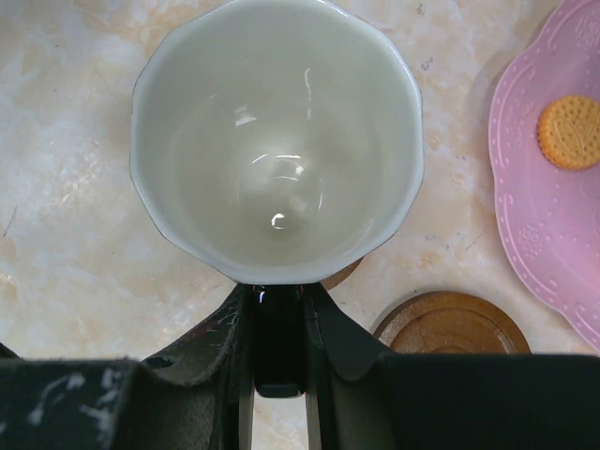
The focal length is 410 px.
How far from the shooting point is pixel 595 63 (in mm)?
278

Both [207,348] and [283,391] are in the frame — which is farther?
[283,391]

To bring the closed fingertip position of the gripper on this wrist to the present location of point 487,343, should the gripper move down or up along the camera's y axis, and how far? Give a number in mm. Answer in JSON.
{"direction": "down", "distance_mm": 54}

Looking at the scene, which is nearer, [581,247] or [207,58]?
[207,58]

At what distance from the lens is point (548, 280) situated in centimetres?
25.9

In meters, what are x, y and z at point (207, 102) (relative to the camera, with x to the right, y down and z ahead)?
(-0.029, -0.038, 0.125)

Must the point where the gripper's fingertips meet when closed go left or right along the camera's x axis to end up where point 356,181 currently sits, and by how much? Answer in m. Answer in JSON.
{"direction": "right", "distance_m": 0.024}

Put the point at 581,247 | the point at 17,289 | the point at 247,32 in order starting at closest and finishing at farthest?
the point at 247,32
the point at 17,289
the point at 581,247

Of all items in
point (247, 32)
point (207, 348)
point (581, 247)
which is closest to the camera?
point (207, 348)

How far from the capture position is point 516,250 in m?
0.25

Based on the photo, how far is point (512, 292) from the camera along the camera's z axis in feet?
0.89

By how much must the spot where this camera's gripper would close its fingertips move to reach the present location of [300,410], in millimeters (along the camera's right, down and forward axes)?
(6, 95, 105)

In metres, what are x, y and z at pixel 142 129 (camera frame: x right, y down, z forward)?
(-0.043, -0.026, 0.111)

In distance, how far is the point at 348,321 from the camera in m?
0.10

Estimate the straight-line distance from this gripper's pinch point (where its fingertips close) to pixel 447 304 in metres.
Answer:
0.15

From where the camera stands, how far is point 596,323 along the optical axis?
26.2 centimetres

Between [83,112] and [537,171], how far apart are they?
297 mm

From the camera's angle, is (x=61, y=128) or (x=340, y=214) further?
(x=61, y=128)

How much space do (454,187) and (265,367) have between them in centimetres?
20.0

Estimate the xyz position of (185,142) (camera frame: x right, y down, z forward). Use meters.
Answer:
(-0.035, -0.025, 0.123)

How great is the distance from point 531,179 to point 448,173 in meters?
0.06

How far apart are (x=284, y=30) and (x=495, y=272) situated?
0.22m

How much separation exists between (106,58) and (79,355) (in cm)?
18.7

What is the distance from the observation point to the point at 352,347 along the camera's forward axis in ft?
0.27

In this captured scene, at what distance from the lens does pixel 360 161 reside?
12.8cm

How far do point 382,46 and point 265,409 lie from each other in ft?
0.73

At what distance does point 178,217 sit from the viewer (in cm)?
11.6
